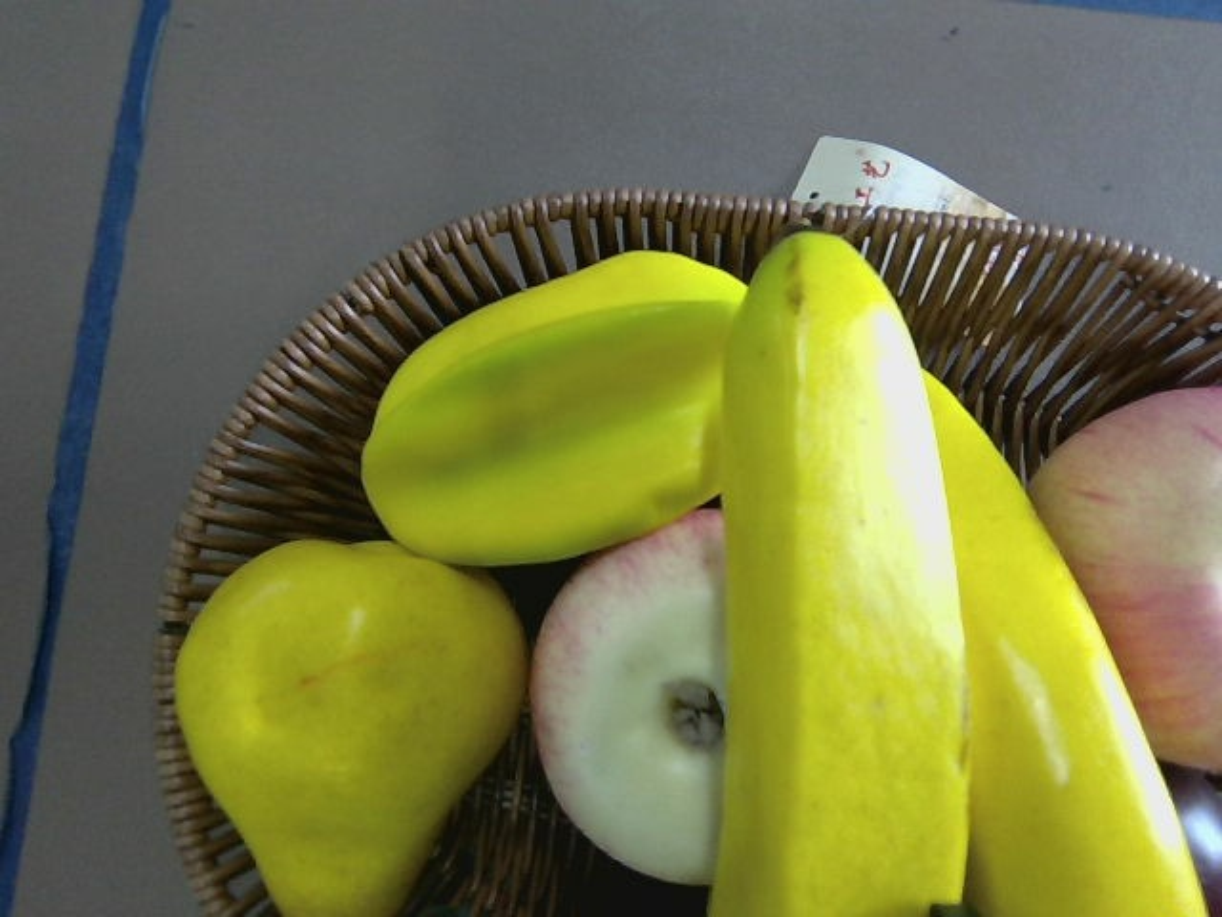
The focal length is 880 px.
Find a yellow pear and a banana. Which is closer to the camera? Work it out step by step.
Yellow pear: at (350, 679), depth ≈ 17.0 cm
Banana: at (846, 755), depth ≈ 13.4 cm
Depths: 13.4 < 17.0
Closer to the camera: banana
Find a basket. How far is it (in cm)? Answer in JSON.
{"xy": [1051, 325], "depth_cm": 22.8}
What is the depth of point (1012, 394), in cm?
24.4
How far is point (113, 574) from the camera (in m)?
0.258
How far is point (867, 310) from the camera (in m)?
0.158
